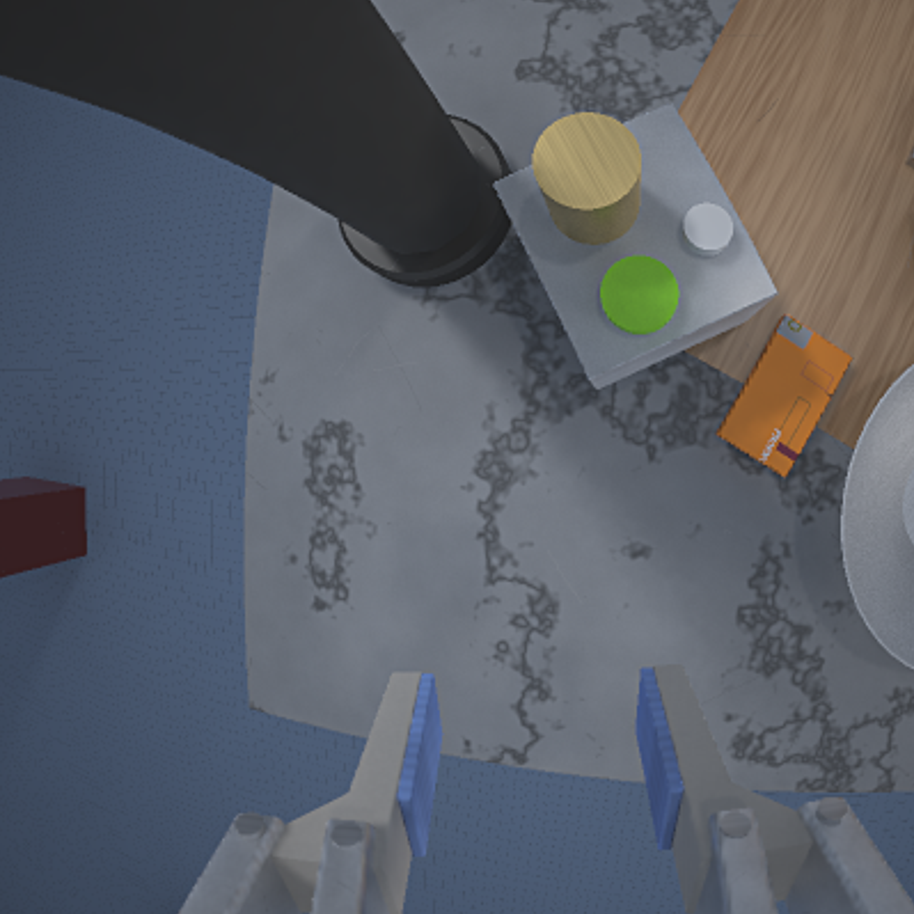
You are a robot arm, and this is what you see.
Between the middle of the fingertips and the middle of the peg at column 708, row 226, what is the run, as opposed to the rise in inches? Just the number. 5.3
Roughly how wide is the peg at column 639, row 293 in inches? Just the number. 1.1
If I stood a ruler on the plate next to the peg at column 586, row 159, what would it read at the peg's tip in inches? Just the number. 1.6
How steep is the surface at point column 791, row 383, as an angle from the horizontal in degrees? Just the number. 0
